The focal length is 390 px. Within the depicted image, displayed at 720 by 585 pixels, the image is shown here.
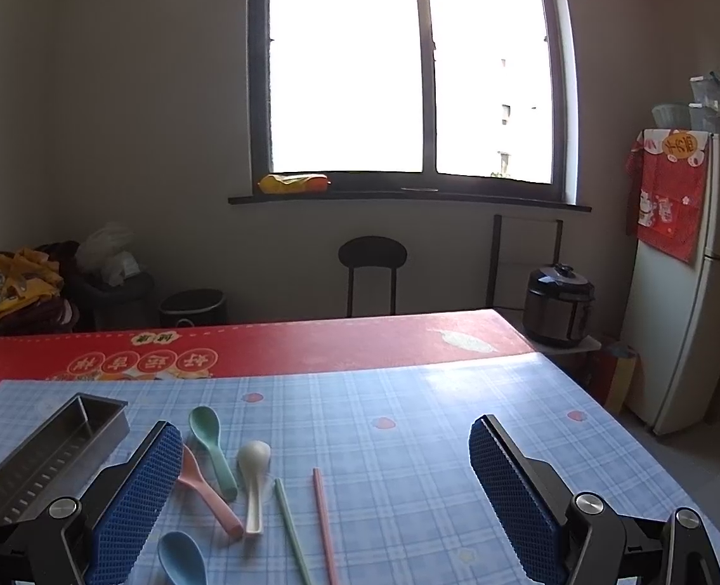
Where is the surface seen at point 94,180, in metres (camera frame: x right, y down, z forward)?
(-0.992, -0.452, 1.206)

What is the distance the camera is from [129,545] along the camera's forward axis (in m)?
0.07

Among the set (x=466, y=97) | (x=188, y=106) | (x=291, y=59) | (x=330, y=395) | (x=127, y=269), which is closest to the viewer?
(x=330, y=395)

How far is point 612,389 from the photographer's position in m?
1.52

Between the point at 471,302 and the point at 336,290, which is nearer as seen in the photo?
the point at 336,290

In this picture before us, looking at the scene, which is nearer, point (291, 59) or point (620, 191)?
point (291, 59)

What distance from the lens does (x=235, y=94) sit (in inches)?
48.95

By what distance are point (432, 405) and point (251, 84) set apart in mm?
1317

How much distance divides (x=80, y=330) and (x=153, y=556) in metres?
1.03

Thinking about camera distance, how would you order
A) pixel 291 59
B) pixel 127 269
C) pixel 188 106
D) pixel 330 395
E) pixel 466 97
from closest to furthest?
pixel 330 395 < pixel 127 269 < pixel 188 106 < pixel 291 59 < pixel 466 97

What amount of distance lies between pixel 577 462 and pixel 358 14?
65.30 inches

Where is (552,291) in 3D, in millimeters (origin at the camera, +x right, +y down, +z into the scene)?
(688, -14, 1285)

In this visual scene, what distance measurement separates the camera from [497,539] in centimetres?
28.7

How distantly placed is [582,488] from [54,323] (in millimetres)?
1177

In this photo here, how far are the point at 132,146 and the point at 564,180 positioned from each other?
187.0 centimetres

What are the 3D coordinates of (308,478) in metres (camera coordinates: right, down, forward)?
(-0.050, 0.190, 0.368)

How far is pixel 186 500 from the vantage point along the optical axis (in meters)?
0.32

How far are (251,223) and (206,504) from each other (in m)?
1.19

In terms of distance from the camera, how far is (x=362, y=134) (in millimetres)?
1492

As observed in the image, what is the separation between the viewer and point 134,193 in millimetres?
1255

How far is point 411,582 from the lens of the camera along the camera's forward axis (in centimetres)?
25.0

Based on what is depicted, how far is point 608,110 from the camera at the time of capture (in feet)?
4.82

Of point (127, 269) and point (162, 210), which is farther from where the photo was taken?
point (162, 210)
